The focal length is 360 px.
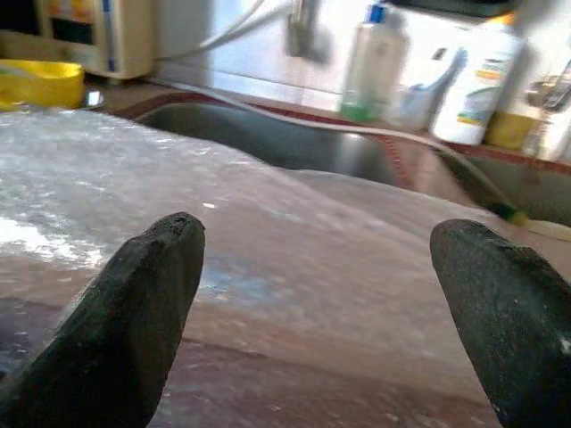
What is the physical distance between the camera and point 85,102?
1.497 ft

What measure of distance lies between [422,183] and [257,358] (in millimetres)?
334

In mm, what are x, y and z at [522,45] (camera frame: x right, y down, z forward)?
(435, -295, 645)

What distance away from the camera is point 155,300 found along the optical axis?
2.71 inches

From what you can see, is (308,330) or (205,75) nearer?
(308,330)

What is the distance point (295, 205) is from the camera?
11.42 inches

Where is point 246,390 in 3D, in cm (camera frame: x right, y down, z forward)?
(-2.9, 14.7, 28.7)

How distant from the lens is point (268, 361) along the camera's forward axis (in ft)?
0.825

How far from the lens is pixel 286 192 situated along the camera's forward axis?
0.303 metres

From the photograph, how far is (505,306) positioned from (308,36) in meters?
0.712

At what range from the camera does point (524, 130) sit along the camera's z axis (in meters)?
0.691

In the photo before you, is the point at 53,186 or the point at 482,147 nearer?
the point at 53,186

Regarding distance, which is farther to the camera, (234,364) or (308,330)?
(234,364)

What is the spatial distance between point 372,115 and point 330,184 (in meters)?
0.448

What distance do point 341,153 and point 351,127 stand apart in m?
0.053

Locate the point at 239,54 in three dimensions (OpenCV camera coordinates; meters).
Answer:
(-0.088, -0.310, 0.719)

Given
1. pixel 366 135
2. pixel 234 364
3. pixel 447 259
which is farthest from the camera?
pixel 366 135

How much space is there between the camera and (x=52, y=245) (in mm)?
241

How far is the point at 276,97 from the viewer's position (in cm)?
75.1

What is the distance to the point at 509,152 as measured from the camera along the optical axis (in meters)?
0.688

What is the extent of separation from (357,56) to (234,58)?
0.248m

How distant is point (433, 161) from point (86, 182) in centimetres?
48.3

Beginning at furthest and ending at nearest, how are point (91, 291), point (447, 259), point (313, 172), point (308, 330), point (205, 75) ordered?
1. point (205, 75)
2. point (313, 172)
3. point (308, 330)
4. point (447, 259)
5. point (91, 291)
